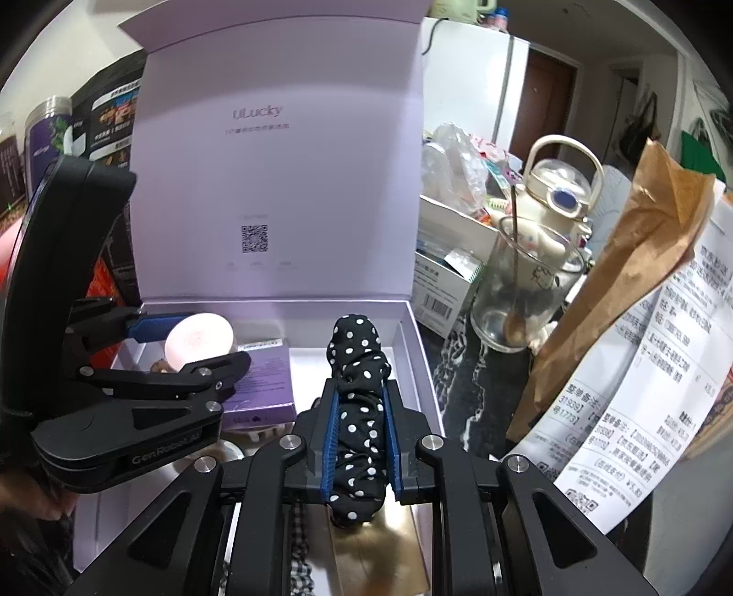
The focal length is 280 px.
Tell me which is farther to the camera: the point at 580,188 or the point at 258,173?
the point at 580,188

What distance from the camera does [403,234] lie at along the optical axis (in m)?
0.18

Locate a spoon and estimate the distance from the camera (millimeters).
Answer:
[516,327], 232 millimeters

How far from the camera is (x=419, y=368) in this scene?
0.570 ft

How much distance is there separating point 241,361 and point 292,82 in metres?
0.18

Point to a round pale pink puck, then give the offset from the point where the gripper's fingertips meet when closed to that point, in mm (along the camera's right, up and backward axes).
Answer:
[199, 339], offset (-102, 20, -26)

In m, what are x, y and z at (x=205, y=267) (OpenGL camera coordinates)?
(-0.113, 0.033, -0.180)

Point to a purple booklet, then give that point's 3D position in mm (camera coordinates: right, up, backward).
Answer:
(266, 385), at (-57, -43, -158)

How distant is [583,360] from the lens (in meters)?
0.11

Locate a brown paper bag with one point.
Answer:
[642, 257]

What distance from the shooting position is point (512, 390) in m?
0.22

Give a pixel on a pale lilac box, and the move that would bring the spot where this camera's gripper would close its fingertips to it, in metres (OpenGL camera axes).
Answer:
[409, 322], offset (0.033, 0.029, -0.068)

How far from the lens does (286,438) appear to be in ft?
0.26

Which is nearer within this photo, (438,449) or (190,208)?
(438,449)

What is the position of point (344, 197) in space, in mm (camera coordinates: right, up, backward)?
(-11, 74, -172)

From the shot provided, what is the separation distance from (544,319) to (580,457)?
0.456ft

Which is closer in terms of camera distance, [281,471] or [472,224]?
[281,471]

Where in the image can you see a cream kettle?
(561, 197)

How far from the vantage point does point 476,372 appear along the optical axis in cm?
23.3

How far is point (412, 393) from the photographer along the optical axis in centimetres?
18.3

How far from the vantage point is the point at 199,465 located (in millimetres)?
62

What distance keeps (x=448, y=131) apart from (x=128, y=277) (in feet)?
1.17

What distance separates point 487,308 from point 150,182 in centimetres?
30.4
